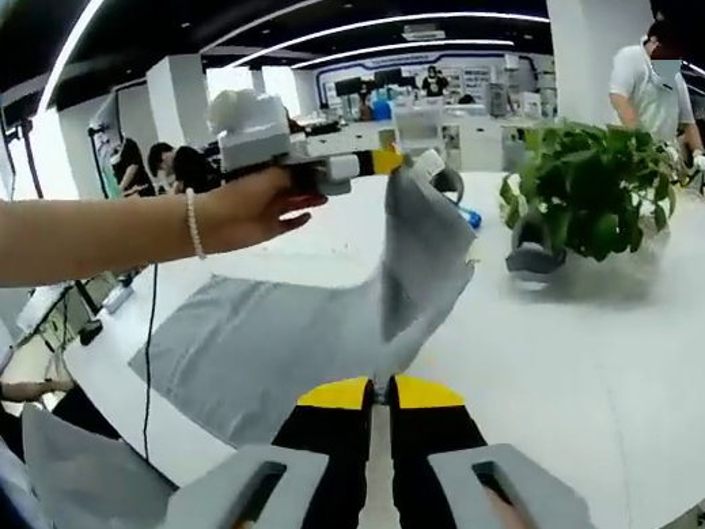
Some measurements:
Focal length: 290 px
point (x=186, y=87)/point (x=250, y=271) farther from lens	point (x=186, y=87)
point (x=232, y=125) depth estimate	20.7 cm
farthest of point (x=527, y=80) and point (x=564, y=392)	point (x=527, y=80)
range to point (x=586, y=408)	23.8 cm
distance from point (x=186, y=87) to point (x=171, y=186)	296.8 cm
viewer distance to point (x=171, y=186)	198.3 cm
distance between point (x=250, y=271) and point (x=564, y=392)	67.8 cm
